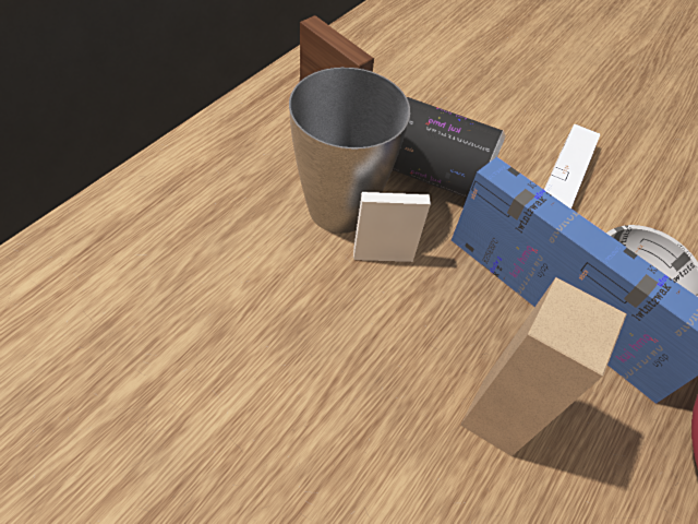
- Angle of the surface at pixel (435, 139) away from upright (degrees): 53 deg
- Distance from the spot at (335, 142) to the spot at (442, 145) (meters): 0.103 metres
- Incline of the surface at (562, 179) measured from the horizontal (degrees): 0 deg
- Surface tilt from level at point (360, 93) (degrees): 85 deg
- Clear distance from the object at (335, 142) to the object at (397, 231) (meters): 0.008 metres
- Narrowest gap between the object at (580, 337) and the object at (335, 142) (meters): 0.167 metres
